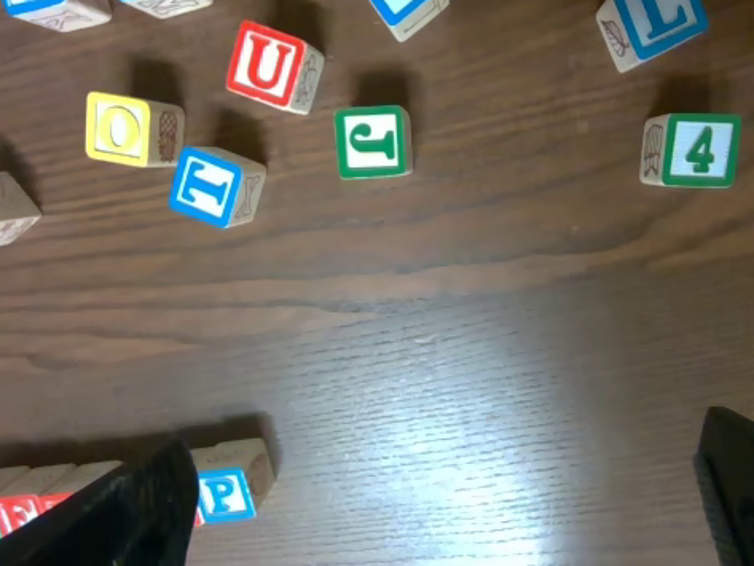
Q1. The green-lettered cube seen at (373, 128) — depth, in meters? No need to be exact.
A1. 0.22

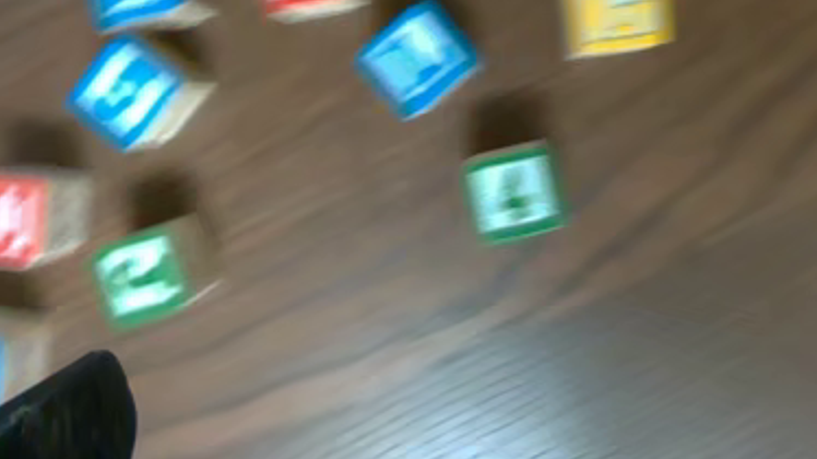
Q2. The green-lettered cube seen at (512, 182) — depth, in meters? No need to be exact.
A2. 0.25

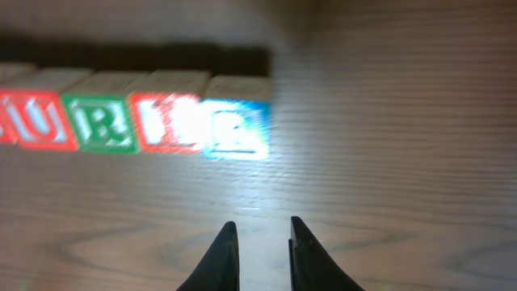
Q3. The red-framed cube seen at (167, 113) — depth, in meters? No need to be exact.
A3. 0.11

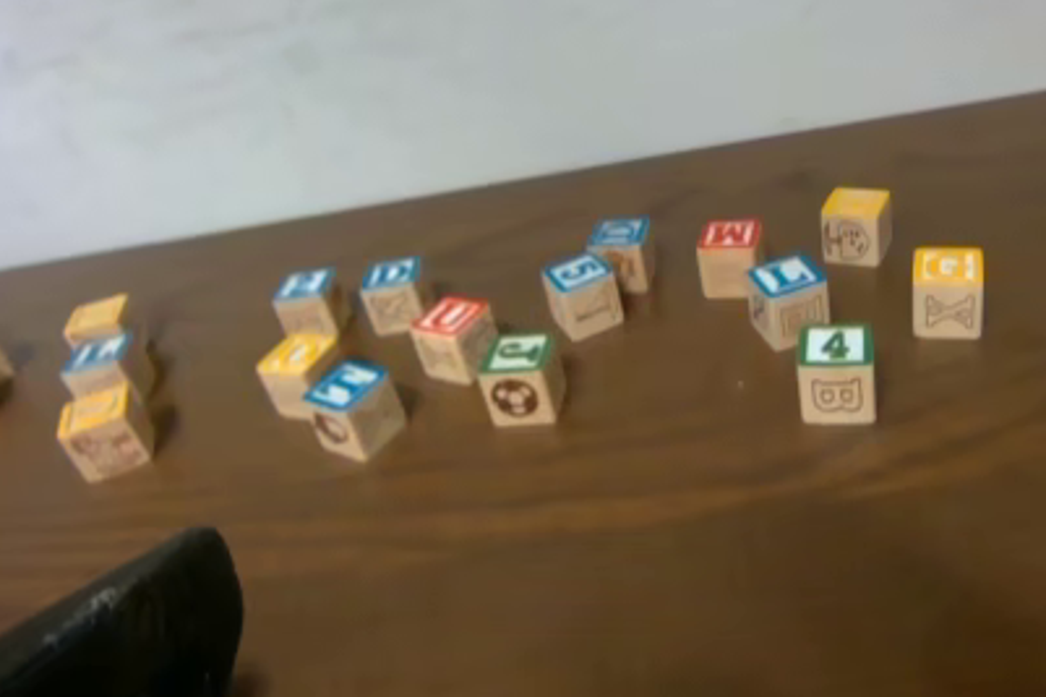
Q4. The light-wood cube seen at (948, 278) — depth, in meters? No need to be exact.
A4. 0.37

